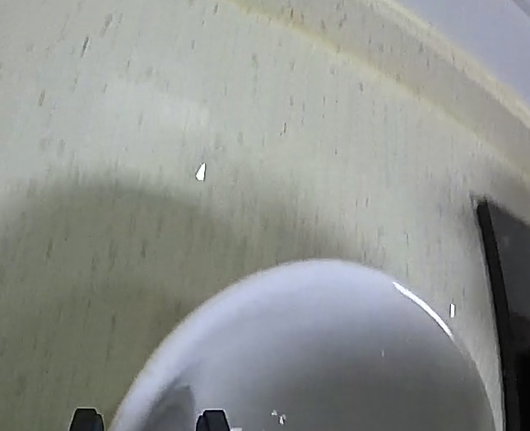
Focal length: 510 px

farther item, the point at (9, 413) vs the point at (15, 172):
point at (15, 172)
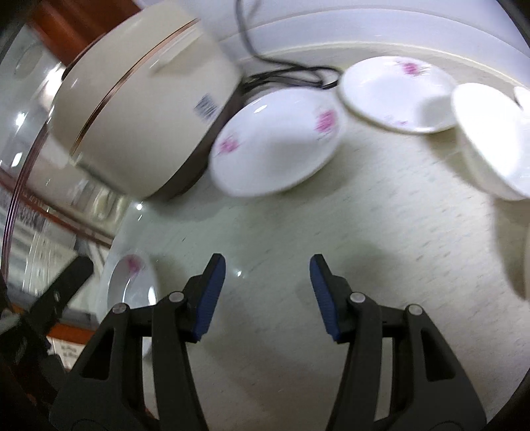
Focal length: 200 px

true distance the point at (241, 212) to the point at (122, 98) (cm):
17.5
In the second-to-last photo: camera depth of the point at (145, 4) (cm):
18.1
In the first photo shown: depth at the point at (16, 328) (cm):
10.6
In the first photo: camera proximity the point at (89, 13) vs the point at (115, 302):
point at (115, 302)
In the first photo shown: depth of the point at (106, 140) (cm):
14.3
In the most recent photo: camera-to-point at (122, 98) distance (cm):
14.4
